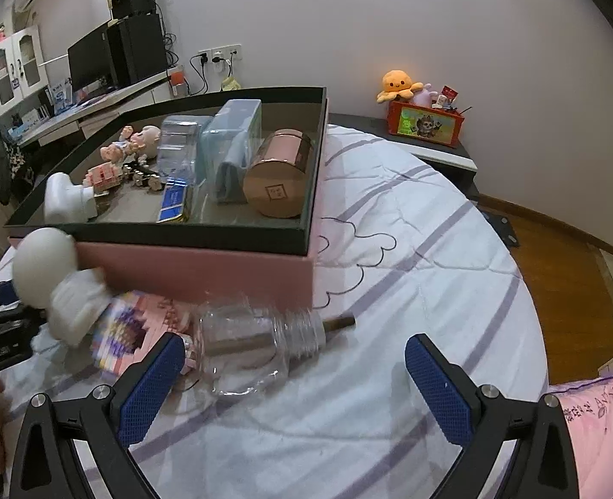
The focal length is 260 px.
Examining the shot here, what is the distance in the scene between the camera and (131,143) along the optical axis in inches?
8.67

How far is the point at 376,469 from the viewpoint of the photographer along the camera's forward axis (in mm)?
79

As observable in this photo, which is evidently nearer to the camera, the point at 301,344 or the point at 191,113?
the point at 301,344

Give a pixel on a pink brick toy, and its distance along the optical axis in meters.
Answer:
(127, 332), 0.102 meters

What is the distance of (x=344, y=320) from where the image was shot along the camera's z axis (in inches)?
4.95

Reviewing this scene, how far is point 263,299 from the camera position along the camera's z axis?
122 millimetres

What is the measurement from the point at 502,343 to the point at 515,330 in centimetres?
1.6

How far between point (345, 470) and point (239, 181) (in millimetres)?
179

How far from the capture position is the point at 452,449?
0.08 metres

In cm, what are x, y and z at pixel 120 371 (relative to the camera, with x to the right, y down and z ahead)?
(-8.4, 5.5, 8.9)

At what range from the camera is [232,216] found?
7.07 inches

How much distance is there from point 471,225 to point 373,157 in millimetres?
114

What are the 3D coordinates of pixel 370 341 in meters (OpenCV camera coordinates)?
(0.032, 0.044, 0.122)

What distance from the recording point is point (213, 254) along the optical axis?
10.3cm

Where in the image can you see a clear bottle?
(256, 345)

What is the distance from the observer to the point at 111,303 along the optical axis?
0.358ft

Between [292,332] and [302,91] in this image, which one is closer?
[292,332]

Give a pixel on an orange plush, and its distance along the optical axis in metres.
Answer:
[401,83], 0.890 metres

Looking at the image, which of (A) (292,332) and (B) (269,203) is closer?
(A) (292,332)

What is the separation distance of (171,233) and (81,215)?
0.16 m
